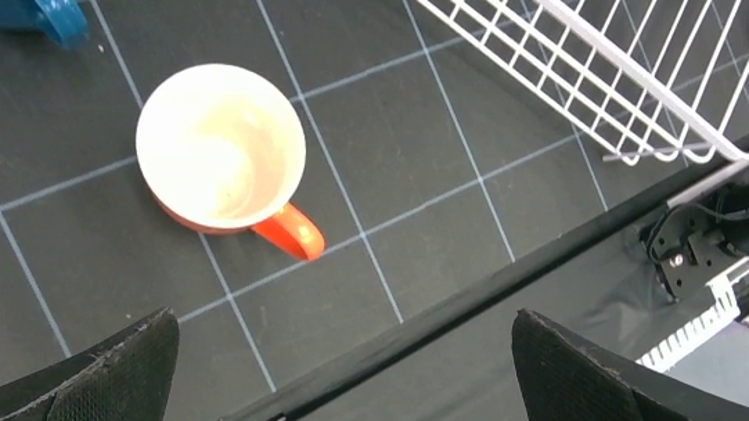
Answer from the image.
Given the gripper's current pointing direction, how far ahead of the fingertips is the black rail located at x=494, y=297 (centimetres)?
Answer: about 17 centimeters
Lateral shift needed to align the end effector with the black rail located at x=494, y=297 (centimetres)?
Answer: right: 11 centimeters
